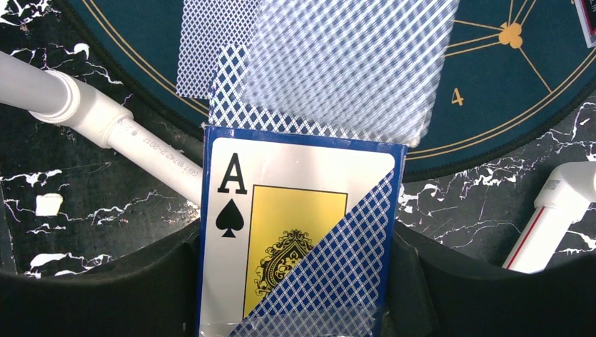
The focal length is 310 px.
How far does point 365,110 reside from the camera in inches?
4.01

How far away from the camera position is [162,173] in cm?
22.4

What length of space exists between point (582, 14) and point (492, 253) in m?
0.233

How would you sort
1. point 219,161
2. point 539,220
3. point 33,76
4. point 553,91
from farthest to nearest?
point 553,91 → point 539,220 → point 33,76 → point 219,161

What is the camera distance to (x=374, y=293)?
0.335ft

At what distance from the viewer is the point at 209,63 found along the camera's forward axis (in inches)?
9.78

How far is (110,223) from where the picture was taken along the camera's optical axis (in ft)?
0.805

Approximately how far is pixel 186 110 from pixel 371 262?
200mm

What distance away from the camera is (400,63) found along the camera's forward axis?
10.1 centimetres

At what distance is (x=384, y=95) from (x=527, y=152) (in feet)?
0.834

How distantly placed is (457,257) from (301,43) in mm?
80

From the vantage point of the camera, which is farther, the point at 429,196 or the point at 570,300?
the point at 429,196

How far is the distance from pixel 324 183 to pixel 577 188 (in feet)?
0.866

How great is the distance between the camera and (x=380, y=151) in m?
0.101

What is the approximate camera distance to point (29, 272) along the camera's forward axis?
23.9 cm

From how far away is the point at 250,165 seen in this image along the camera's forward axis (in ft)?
0.327

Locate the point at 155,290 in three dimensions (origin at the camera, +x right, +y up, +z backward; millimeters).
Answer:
(-32, -28, -70)

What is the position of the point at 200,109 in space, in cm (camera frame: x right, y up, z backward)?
(-7.8, 4.7, -24.8)

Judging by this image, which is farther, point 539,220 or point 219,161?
point 539,220

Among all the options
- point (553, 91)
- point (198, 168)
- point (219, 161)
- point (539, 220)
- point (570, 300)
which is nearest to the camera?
point (570, 300)

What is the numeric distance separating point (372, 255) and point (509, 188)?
0.244 metres

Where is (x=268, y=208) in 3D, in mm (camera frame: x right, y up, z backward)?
(-9, -13, -101)

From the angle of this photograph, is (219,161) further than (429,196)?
No
